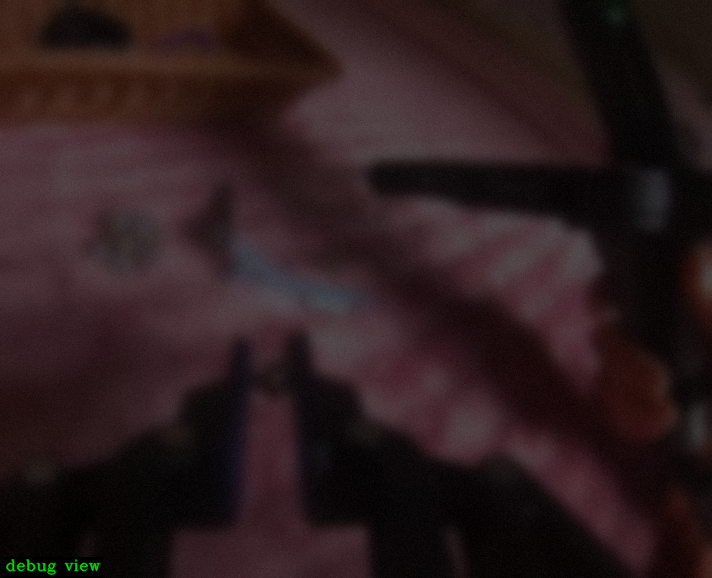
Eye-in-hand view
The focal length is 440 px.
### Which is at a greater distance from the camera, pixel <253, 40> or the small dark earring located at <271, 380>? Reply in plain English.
Pixel <253, 40> is the farther one.

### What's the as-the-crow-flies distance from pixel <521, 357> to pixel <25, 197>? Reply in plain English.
Around 11.1 inches.

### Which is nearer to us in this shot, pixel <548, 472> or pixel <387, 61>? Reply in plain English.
That would be pixel <548, 472>.

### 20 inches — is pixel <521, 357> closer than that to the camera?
Yep.

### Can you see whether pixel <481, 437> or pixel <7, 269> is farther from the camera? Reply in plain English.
It's pixel <481, 437>.

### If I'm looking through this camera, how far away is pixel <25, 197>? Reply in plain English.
Roughly 6.5 inches from the viewpoint.

